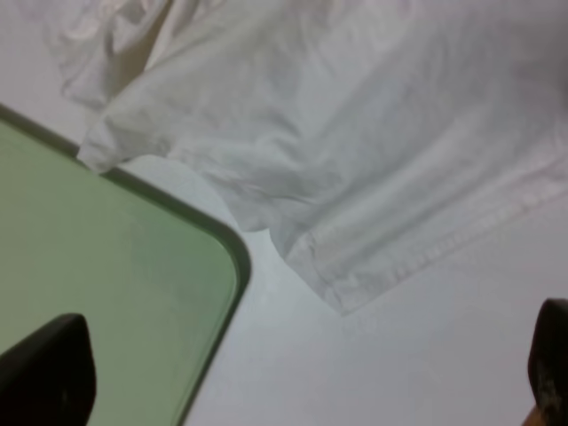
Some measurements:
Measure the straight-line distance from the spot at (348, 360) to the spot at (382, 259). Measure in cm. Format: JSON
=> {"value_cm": 7.6}
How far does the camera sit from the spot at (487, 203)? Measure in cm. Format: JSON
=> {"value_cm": 33.7}
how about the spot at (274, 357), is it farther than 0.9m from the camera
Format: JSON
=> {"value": false}
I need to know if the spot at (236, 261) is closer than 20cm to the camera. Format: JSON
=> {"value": false}
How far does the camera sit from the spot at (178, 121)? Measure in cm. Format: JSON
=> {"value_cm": 38.1}
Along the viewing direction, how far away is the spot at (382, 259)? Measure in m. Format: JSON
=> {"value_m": 0.357}
